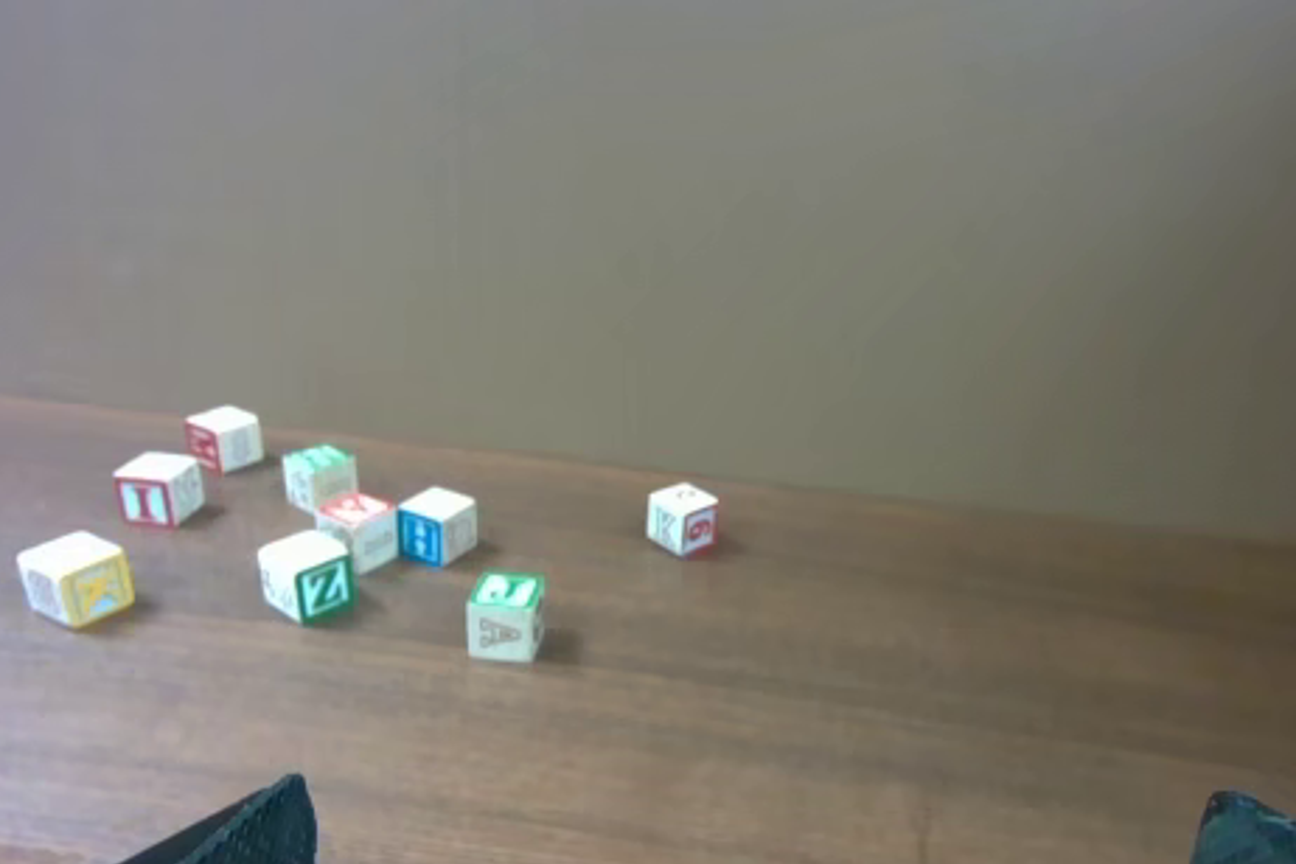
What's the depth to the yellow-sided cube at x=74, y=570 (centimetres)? 40.4 centimetres.
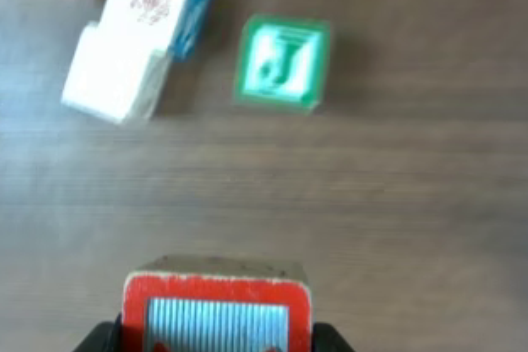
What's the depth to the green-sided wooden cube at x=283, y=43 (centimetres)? 20.2 centimetres.
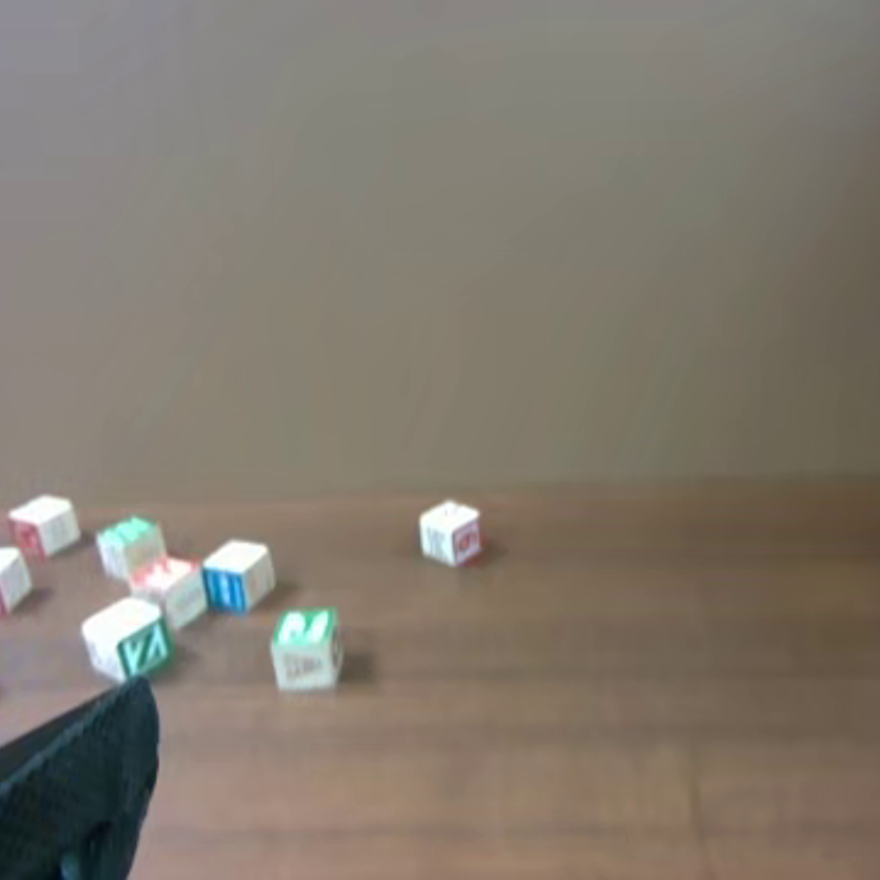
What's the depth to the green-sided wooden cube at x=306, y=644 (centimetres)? 41.1 centimetres.
